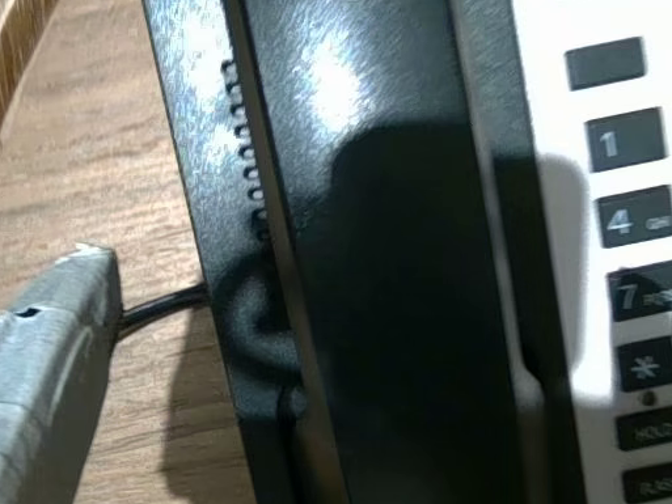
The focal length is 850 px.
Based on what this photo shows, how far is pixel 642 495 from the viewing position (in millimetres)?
177

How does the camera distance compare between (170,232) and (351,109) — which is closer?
(351,109)

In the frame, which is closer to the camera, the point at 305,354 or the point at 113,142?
the point at 305,354

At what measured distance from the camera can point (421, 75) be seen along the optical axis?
14.0 cm

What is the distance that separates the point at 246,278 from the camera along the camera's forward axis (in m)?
0.17

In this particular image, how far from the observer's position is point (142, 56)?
0.688 ft

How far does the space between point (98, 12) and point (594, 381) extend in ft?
0.47

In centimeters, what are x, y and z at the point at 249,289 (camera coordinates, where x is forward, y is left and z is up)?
(17.1, 1.8, -0.8)

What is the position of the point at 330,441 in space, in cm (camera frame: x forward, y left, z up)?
(14.7, 0.1, -3.4)

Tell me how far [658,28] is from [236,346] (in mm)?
103

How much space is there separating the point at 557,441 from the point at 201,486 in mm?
90

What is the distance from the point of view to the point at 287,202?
0.14m

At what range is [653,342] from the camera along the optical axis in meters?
0.17

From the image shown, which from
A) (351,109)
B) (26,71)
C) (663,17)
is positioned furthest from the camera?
(26,71)

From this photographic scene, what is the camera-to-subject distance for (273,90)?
0.14 metres

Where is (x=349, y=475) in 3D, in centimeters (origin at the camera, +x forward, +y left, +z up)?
(14.6, -0.2, -3.9)

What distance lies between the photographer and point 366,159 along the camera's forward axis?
0.14 m

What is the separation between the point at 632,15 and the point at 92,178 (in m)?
0.13

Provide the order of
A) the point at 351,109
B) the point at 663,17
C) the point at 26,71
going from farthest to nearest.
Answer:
the point at 26,71, the point at 663,17, the point at 351,109

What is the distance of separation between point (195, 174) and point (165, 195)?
4.3 centimetres

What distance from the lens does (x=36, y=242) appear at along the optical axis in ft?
0.69

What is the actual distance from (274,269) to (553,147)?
0.06m

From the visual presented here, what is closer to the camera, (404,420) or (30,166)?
(404,420)
